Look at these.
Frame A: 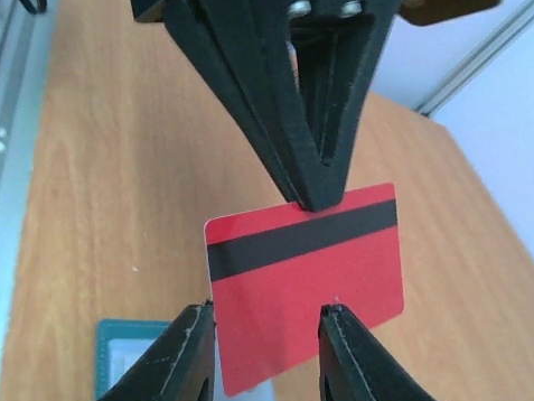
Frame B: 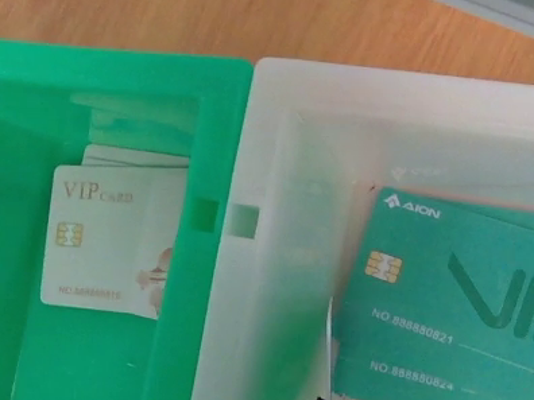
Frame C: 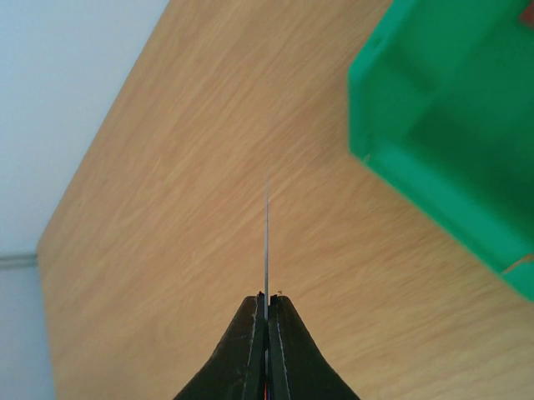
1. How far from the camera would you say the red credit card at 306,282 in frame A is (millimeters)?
146 millimeters
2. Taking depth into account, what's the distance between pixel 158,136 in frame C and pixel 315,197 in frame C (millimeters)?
252 millimeters
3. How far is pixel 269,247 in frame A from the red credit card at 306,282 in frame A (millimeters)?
19 millimeters
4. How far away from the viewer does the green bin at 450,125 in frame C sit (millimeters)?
193 millimeters
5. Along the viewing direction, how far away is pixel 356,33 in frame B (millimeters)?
193 millimeters
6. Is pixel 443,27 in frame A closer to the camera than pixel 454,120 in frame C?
no
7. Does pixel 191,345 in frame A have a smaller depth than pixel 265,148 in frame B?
yes
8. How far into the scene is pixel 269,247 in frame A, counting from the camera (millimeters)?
137 millimeters
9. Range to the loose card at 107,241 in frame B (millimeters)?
205 millimeters
